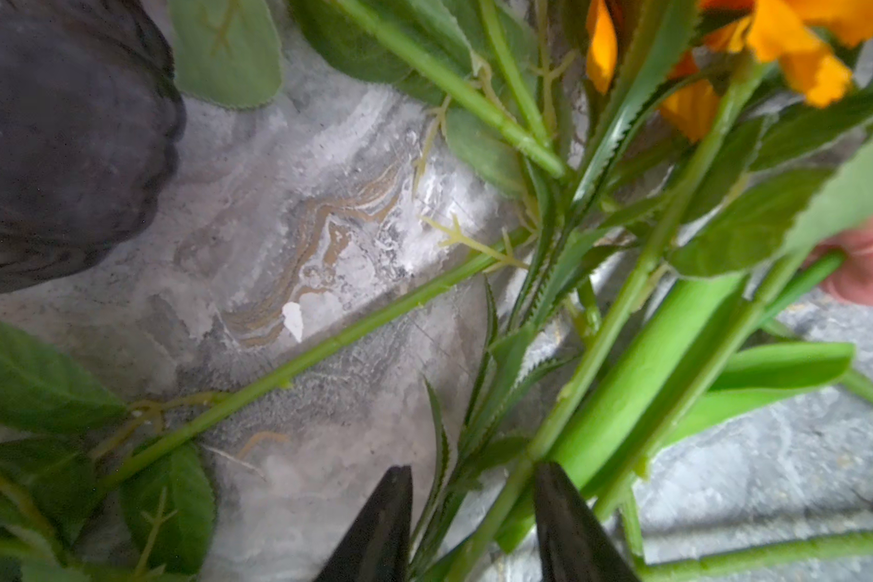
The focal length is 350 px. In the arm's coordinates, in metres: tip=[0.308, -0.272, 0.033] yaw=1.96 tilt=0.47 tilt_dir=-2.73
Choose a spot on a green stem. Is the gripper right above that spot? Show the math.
Green stem: pixel (535, 150)
Going straight down, the gripper lands at: (474, 450)
Gap right in the picture ~ 0.016 m
Gap up in the picture ~ 0.081 m
Picture right, in the arm's axes = (cos(yaw), sin(yaw)) = (cos(1.96), sin(1.96)) = (-0.379, 0.925)
Picture up, in the arm's axes = (-sin(yaw), cos(yaw)) = (-0.925, -0.379)
Move = gap right * picture right + gap up * picture up = 0.016 * (-0.379, 0.925) + 0.081 * (-0.925, -0.379) = (-0.081, -0.016) m
New position = tip + move = (0.308, -0.272) + (-0.081, -0.016) = (0.227, -0.288) m
Length of the move = sqrt((-0.081)**2 + (-0.016)**2) = 0.083 m
Lined up (within 0.02 m)? 0.083 >= 0.02, so no
